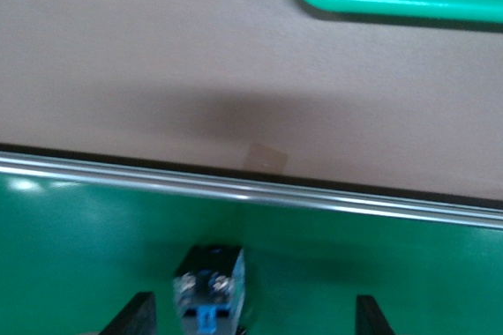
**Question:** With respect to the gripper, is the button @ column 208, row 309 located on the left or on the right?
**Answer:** Easy: left.

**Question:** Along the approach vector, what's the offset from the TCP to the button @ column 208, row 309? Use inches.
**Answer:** Around 0.5 inches to go.

